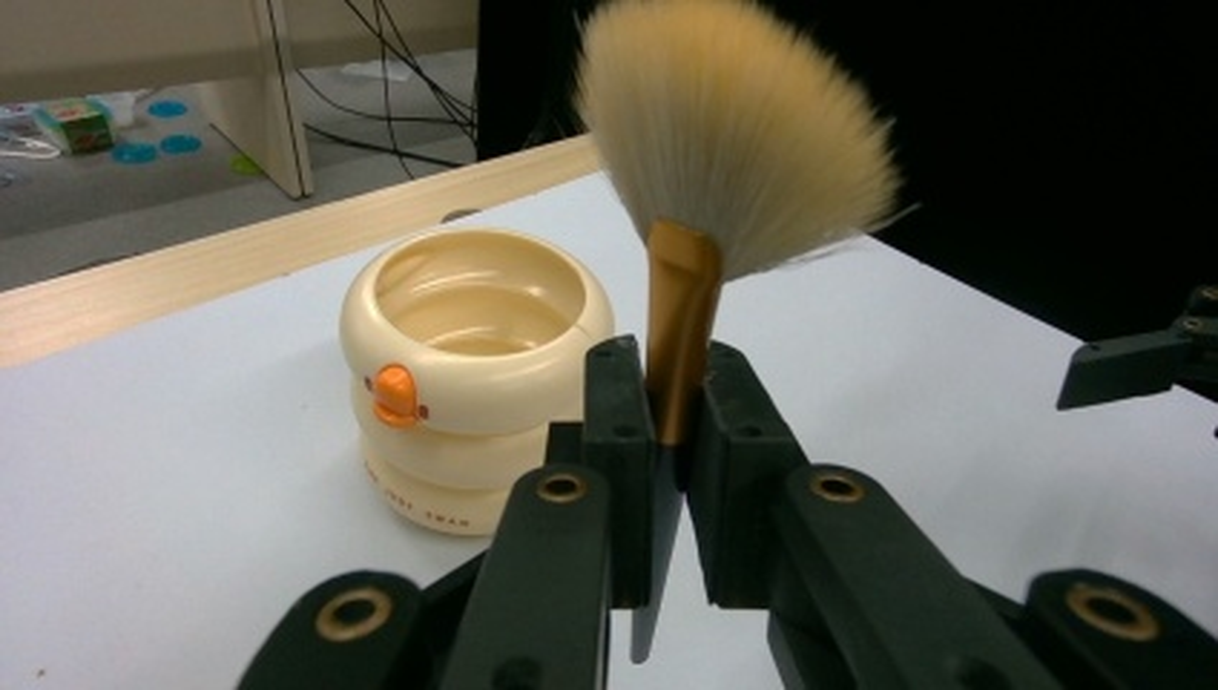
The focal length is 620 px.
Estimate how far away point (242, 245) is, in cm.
42.6
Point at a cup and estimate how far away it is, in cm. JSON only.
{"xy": [472, 375], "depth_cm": 20.0}
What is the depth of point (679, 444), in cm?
9.9
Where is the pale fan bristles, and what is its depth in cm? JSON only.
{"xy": [731, 130], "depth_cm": 7.6}
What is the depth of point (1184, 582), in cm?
29.6
